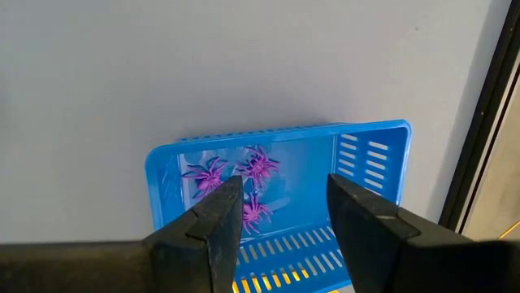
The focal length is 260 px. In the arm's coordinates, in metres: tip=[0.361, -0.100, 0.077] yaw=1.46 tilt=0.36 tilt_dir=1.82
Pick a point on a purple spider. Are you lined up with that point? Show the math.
Purple spider: at (206, 175)
Where the gripper would land: (235, 147)
Gap right in the image ≈ -0.021 m
Gap up in the image ≈ -0.017 m
Image right, in the arm's axes = (cos(yaw), sin(yaw)) = (cos(1.46), sin(1.46)) = (0.111, 0.994)
Image up, in the arm's axes = (-sin(yaw), cos(yaw)) = (-0.994, 0.111)
Move = gap right * image right + gap up * image up = -0.021 * (0.111, 0.994) + (-0.017) * (-0.994, 0.111) = (0.015, -0.023) m
New position = tip + move = (0.361, -0.100) + (0.015, -0.023) = (0.376, -0.123) m
Length of the move = sqrt(0.015^2 + (-0.023)^2) = 0.027 m
Lined up (within 0.02 m)? 0.027 >= 0.02, so no
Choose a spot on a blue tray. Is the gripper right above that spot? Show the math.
Blue tray: at (284, 159)
Where the gripper would land: (235, 147)
Gap right in the image ≈ 0.039 m
Gap up in the image ≈ -0.013 m
Image right, in the arm's axes = (cos(yaw), sin(yaw)) = (cos(1.46), sin(1.46)) = (0.111, 0.994)
Image up, in the arm's axes = (-sin(yaw), cos(yaw)) = (-0.994, 0.111)
Move = gap right * image right + gap up * image up = 0.039 * (0.111, 0.994) + (-0.013) * (-0.994, 0.111) = (0.017, 0.037) m
New position = tip + move = (0.361, -0.100) + (0.017, 0.037) = (0.378, -0.063) m
Length of the move = sqrt(0.017^2 + 0.037^2) = 0.041 m
Lined up (within 0.02 m)? 0.041 >= 0.02, so no
